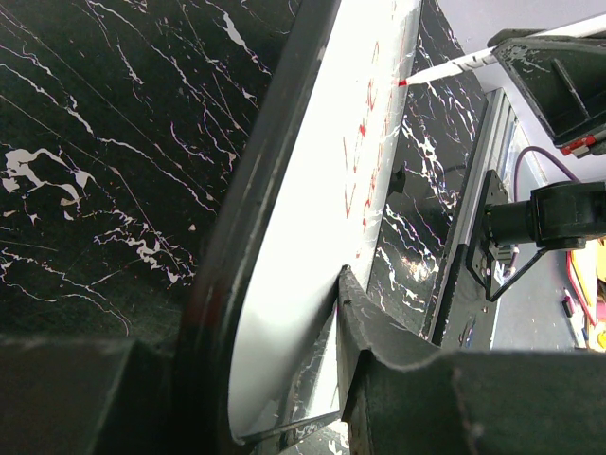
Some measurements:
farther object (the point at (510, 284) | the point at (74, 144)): the point at (510, 284)
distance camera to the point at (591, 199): 18.3 inches
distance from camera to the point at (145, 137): 9.6 inches
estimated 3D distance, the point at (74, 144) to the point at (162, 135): 2.2 inches
